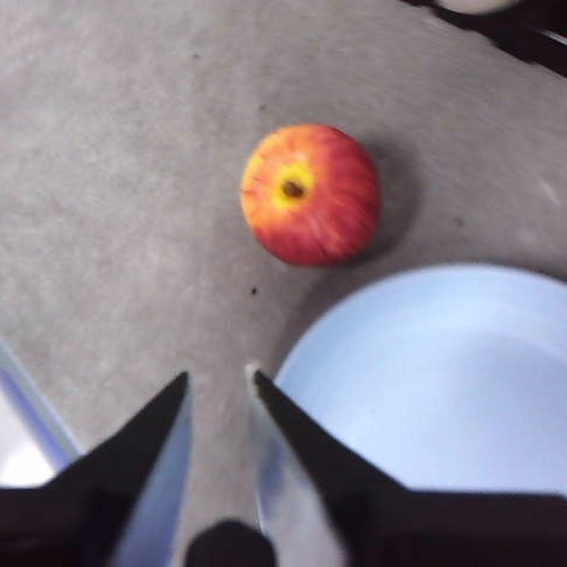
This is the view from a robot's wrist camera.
**How far back from the lens is the apple at (312,195), in centimeters? Leave out the unit.**
25.9

**how much to nudge the hand left or right for the plate at (450,378)
[centimeters] Leave out the unit. Use signs: + is right.**
11.6

**Is the arm lined up on the apple at (312,195), give or take 2 centimeters?**
No

**fingertips to the plate at (450,378), forward component along the tool axis only, in centimeters? Leave out the unit.**
12.0

